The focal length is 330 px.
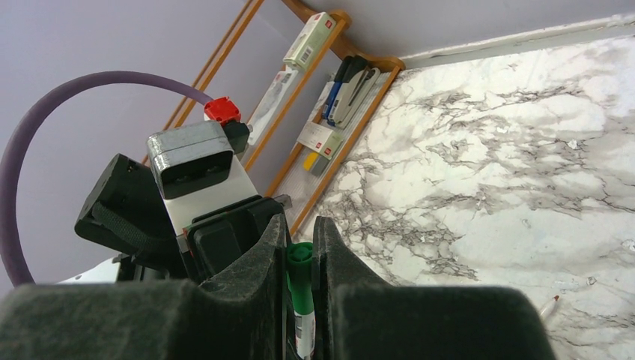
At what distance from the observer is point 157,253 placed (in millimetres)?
272

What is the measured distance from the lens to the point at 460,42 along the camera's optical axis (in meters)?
0.560

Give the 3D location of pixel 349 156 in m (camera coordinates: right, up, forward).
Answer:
(0.059, 0.051, 0.648)

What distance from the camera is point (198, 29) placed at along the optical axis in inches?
27.73

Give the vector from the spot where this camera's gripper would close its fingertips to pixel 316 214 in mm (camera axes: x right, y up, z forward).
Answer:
(0, -45, 495)

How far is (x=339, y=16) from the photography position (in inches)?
23.80

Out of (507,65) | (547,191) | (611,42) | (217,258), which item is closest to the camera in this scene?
(217,258)

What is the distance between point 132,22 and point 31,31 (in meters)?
0.162

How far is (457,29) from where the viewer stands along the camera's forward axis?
0.536m

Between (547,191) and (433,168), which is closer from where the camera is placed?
(547,191)

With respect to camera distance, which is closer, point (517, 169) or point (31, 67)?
point (517, 169)

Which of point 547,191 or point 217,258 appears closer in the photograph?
point 217,258

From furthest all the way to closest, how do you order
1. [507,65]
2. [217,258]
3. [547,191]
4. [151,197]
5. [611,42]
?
[507,65] → [611,42] → [547,191] → [151,197] → [217,258]

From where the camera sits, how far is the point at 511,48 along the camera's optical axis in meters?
0.482

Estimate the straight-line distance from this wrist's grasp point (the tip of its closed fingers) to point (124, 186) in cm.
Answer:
16.1

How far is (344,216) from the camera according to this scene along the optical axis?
1.905ft

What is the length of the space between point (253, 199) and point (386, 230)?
0.321 m

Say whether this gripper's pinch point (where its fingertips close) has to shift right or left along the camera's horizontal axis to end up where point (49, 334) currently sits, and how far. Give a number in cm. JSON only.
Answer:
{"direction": "left", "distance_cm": 1.9}

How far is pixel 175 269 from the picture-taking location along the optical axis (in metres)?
0.285

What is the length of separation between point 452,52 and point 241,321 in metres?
0.631

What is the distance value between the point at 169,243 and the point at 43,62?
21.62 inches

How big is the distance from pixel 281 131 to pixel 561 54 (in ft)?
1.825

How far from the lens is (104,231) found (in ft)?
0.808

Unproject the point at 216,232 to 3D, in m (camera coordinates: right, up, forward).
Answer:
(-0.060, -0.030, 0.190)

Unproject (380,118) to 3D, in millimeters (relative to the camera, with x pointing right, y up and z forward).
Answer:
(117, 123, 632)

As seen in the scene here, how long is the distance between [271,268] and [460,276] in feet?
1.187

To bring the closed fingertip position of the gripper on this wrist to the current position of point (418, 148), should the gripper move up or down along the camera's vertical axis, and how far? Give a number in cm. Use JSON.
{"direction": "up", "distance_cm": 7.2}
